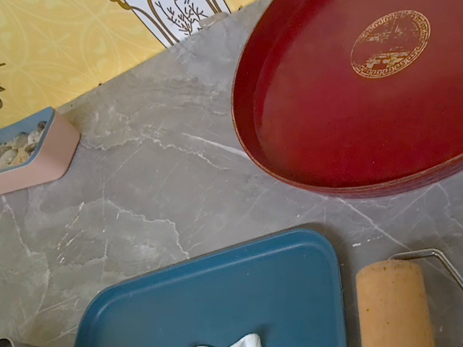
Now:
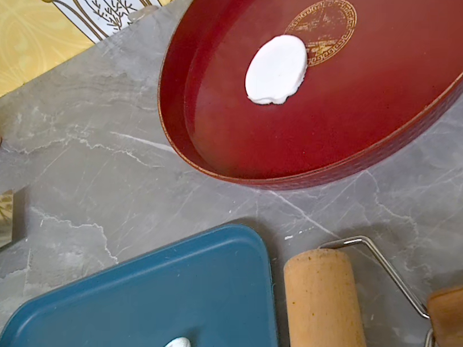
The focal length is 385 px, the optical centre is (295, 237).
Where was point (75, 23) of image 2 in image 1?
[150, 28]
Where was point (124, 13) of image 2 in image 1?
[195, 19]
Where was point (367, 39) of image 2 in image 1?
[441, 52]
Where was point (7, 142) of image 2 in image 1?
[86, 138]
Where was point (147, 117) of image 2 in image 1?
[218, 120]
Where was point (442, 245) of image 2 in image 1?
out of view
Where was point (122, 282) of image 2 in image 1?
[192, 276]
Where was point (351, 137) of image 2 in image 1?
[423, 150]
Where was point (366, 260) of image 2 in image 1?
[437, 272]
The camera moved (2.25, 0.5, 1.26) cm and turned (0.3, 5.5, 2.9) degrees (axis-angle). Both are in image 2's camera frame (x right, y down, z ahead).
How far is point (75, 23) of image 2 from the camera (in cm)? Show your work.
Match in image 1: (150, 28)
Lens distortion: small, but non-square pixels can throw off triangulation
Depth ≈ 52.6 cm
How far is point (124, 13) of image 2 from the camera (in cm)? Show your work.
Match in image 1: (195, 19)
Lens distortion: small, but non-square pixels can throw off triangulation
Depth ≈ 51.8 cm
